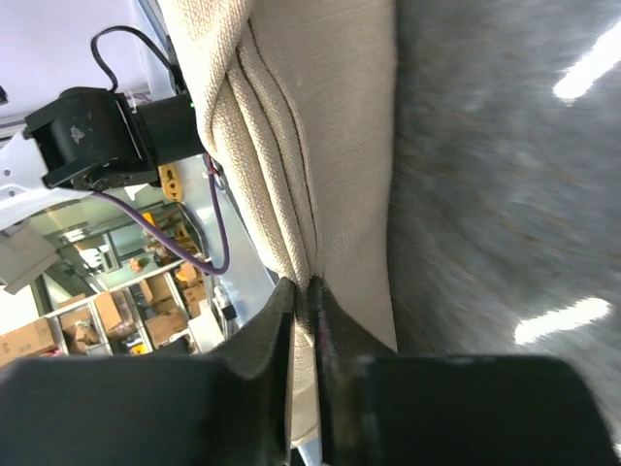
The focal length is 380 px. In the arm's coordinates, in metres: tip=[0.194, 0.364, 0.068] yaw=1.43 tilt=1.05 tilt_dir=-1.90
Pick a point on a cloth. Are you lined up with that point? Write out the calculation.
Cloth: pixel (289, 78)
Going straight down, the gripper lands at: (346, 267)
Error right in the picture ≈ -0.018 m
Error up in the picture ≈ 0.074 m
Picture right, in the arm's axes = (cos(yaw), sin(yaw)) = (cos(1.43), sin(1.43)) = (0.140, 0.990)
Picture up, in the arm's axes = (-sin(yaw), cos(yaw)) = (-0.990, 0.140)
Move = error right · picture right + error up · picture up = -0.018 · (0.140, 0.990) + 0.074 · (-0.990, 0.140) = (-0.076, -0.007) m
Goal = tip + move = (0.194, 0.364) + (-0.076, -0.007) = (0.118, 0.357) m
Distance to move = √((-0.076)² + (-0.007)²) = 0.076 m
Lined up (within 0.02 m)? 0.076 ≥ 0.02, so no
